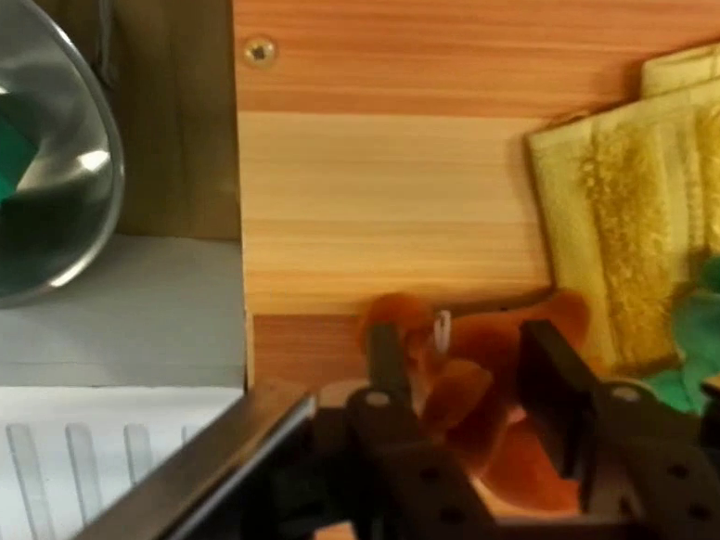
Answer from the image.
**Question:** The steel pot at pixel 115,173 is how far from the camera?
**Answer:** 0.217 m

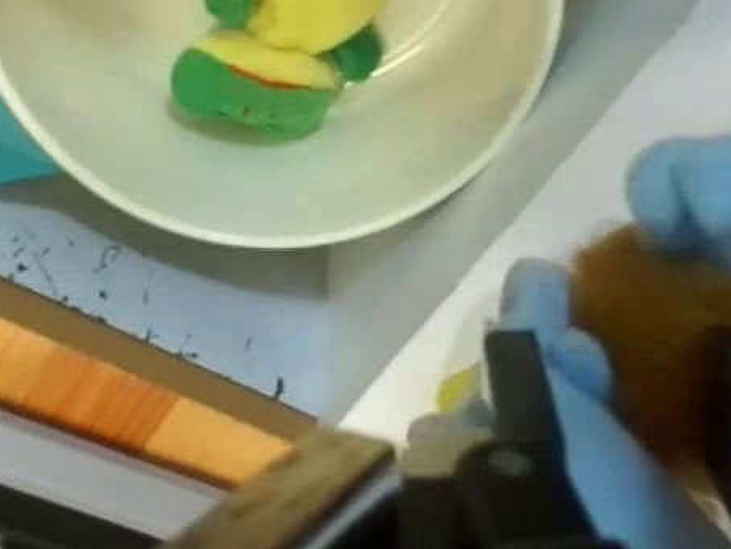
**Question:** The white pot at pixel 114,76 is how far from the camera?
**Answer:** 0.296 m

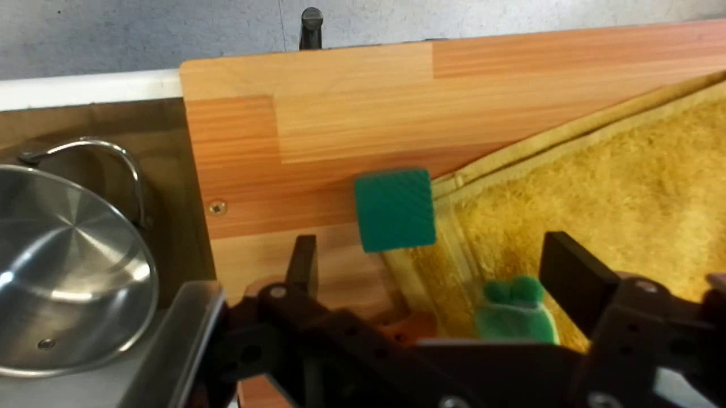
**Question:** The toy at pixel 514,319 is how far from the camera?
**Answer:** 0.177 m

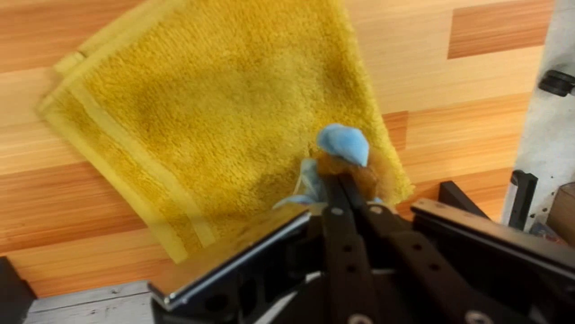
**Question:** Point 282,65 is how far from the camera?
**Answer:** 0.187 m

